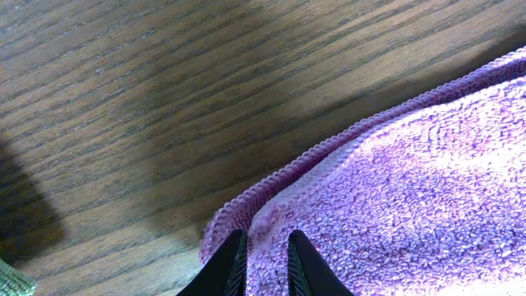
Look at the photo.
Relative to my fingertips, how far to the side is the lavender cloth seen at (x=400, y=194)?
5.6 centimeters right

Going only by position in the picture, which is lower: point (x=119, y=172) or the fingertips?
the fingertips

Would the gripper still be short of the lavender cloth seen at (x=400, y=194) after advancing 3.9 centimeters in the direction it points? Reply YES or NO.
NO

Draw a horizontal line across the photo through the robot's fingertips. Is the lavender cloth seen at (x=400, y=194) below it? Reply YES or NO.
NO

